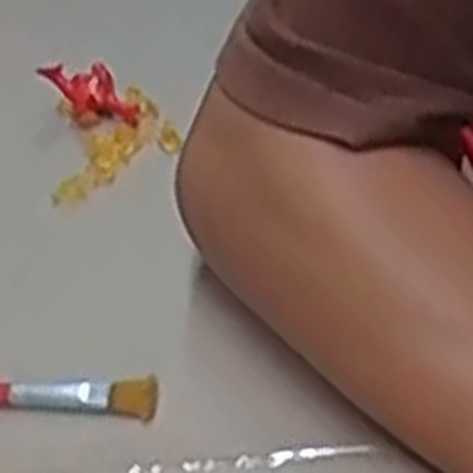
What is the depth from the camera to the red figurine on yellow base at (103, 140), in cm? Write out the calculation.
Edge pixels: (36, 70), (178, 151)
Actual span across the view ≈ 7.2 cm
Apparent span = sqrt((178 - 36)^2 + (151 - 70)^2) = 163 px
Focal length ≈ 1350 px
Distance = focal length * actual span / apparent span = 1350 * 7.2 / 163 = 59.6 cm
